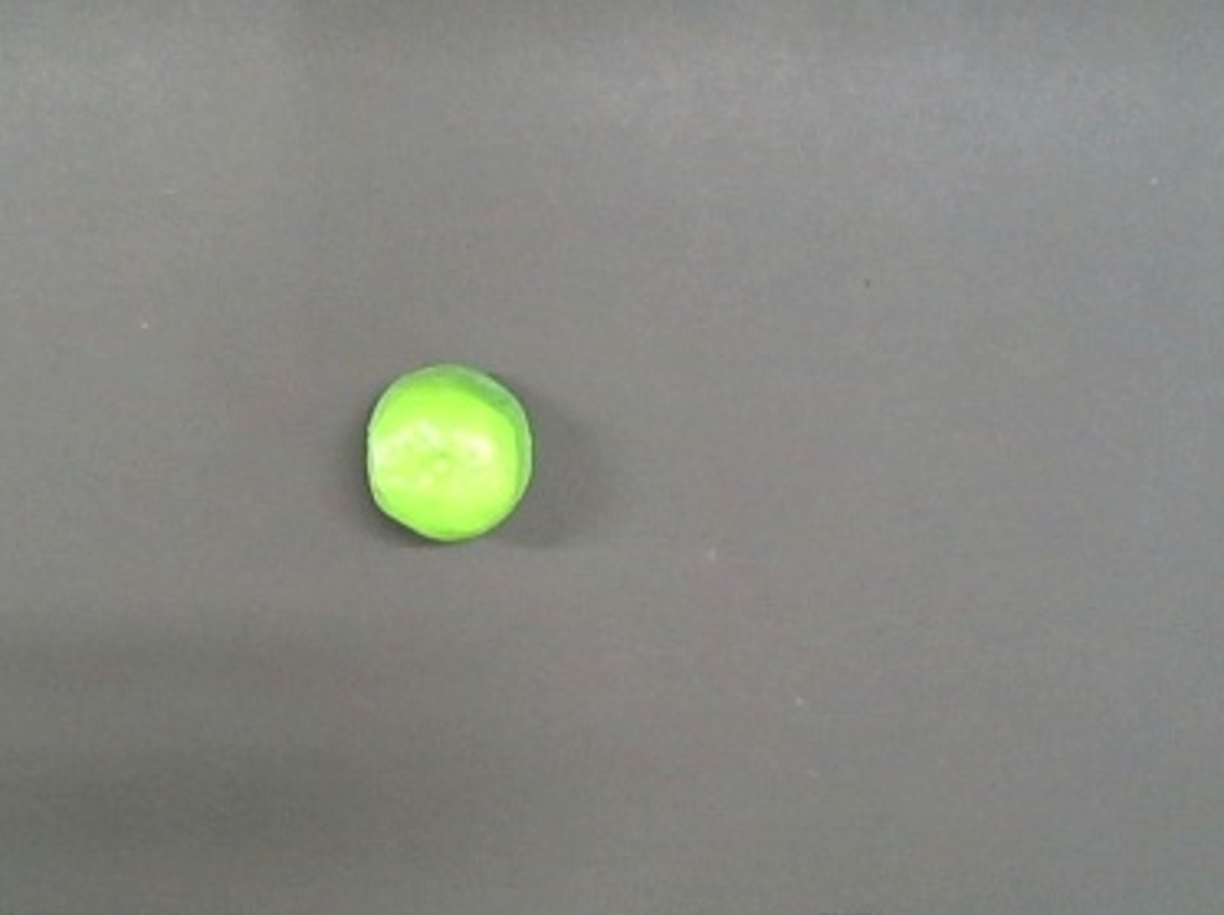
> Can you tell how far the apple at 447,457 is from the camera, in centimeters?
54.3
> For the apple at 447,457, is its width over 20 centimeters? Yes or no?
no
